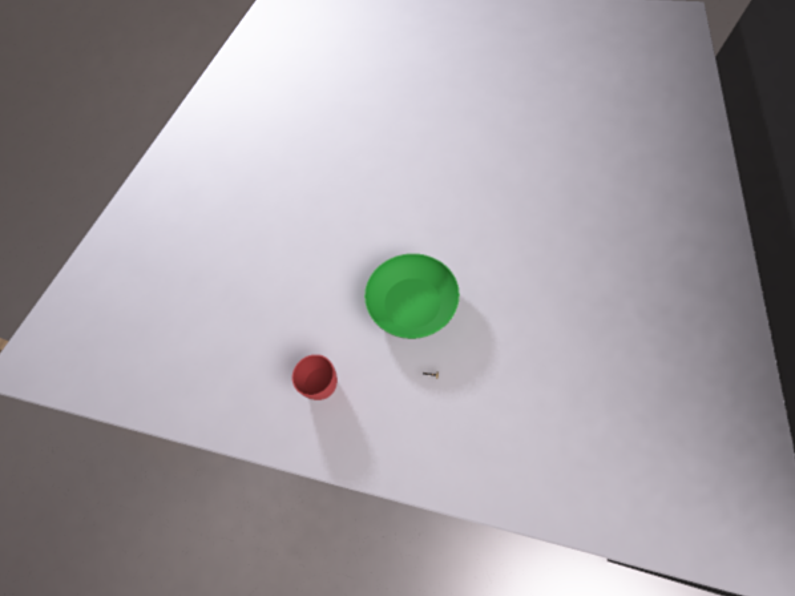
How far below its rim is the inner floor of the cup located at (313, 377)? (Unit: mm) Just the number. 37
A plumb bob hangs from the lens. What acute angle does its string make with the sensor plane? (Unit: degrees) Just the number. 62
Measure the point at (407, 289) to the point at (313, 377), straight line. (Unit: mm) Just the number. 179
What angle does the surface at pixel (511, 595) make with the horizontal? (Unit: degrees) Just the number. 0
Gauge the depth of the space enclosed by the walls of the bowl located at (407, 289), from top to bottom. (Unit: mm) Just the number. 28
